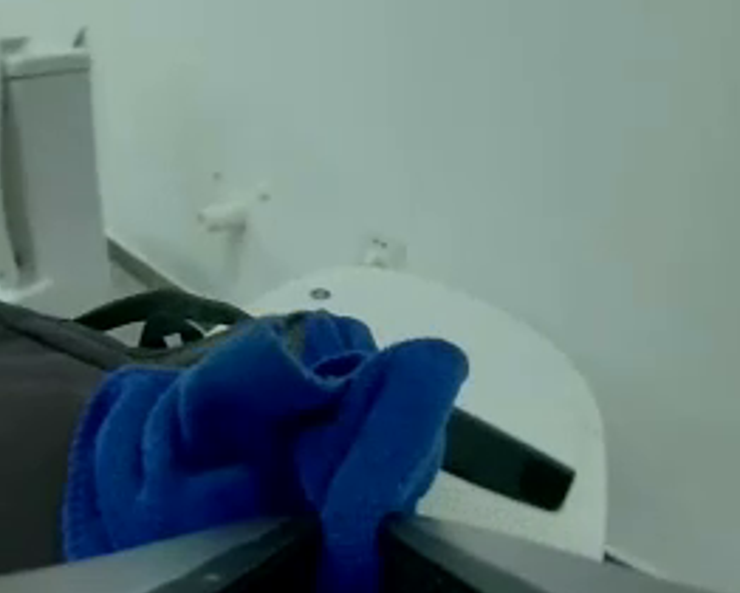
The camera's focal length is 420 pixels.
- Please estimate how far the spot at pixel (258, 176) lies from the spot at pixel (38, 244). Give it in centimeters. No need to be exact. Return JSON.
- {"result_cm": 40}
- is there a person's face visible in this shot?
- No, there's no face in view.
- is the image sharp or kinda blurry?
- It's fairly blurry, with soft edges and little fine detail.
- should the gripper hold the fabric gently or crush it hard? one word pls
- Gently
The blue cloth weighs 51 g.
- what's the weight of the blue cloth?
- The blue cloth weighs 51 g.
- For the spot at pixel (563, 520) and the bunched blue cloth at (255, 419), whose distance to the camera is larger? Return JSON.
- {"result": "spot at pixel (563, 520)"}
